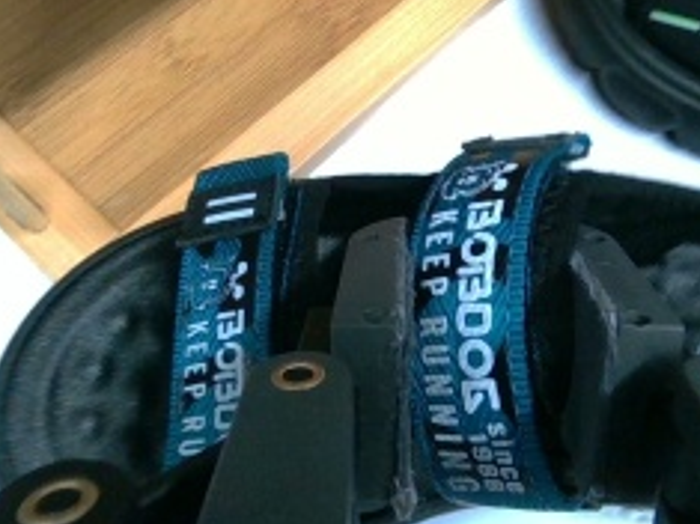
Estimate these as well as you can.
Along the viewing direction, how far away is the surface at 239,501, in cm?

Somewhere near 5.6cm.

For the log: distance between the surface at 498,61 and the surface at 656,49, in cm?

Somewhere around 5.0cm.

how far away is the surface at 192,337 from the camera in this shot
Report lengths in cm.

Maybe 9.9cm.

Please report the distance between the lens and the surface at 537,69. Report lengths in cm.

Roughly 20.7cm.

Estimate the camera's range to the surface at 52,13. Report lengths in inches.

About 8.2in from the camera.

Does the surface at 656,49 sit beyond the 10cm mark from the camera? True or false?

true

